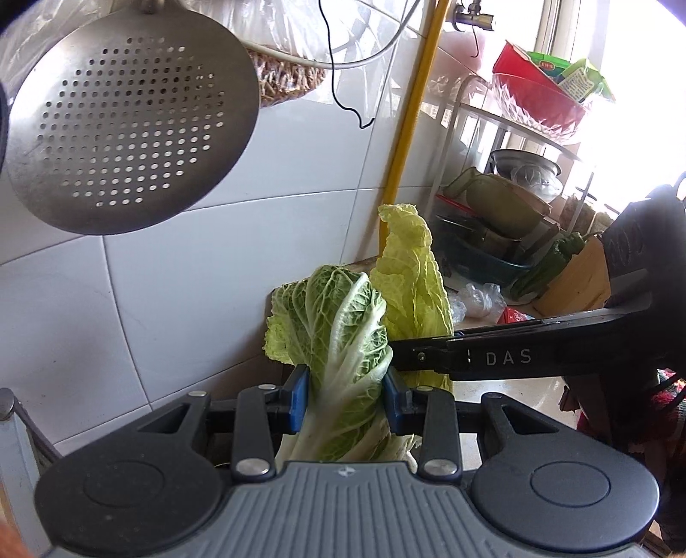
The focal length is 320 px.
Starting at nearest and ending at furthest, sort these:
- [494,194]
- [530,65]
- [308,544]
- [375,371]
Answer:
[308,544] < [375,371] < [530,65] < [494,194]

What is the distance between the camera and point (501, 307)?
533 millimetres

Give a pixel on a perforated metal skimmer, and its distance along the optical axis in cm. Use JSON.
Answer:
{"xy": [129, 129], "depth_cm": 14.1}

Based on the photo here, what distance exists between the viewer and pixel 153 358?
0.315 meters

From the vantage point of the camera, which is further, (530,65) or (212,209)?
(530,65)

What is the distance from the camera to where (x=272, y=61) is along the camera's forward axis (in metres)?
0.189

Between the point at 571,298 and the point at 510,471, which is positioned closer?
the point at 510,471

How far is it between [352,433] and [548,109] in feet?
1.802

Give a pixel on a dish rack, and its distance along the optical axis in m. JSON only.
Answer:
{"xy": [525, 131], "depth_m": 0.408}

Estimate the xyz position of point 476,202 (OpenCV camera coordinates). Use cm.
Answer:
(25.2, -19.0, 56.4)

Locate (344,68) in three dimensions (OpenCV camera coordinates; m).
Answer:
(-0.004, -0.246, 0.272)

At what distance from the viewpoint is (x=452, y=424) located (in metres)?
0.078

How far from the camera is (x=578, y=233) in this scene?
54.0 cm

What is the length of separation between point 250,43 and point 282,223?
216 mm

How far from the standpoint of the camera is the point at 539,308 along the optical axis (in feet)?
2.036

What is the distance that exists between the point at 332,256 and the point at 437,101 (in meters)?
0.303

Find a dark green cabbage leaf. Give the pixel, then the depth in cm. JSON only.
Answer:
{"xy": [339, 326], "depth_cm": 14.0}

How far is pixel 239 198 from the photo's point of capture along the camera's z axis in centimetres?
29.5

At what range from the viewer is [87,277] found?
8.22 inches

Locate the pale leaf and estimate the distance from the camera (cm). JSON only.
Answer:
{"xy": [412, 275], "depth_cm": 18.0}

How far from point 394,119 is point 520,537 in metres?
0.451
